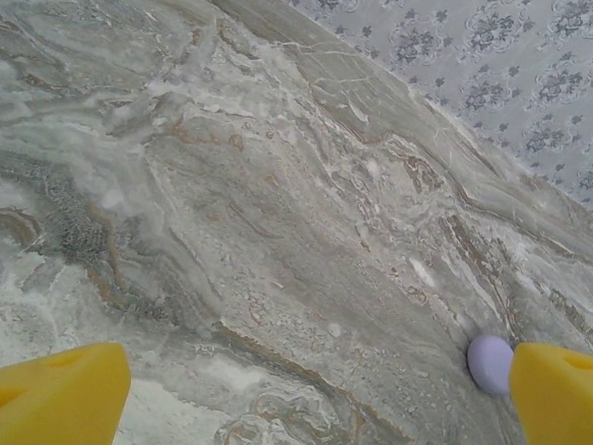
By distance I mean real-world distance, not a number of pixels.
The spot at pixel <170, 102> and the spot at pixel <561, 423> are 12 inches apart.
From the lens, the spot at pixel <93, 283> is about 9 inches away.
Measured in 3D, the distance from the spot at pixel <449, 211> to the spot at pixel <77, 365> is 16 inches.
As far as I can tell, the spot at pixel <60, 318> is 9 inches from the camera.
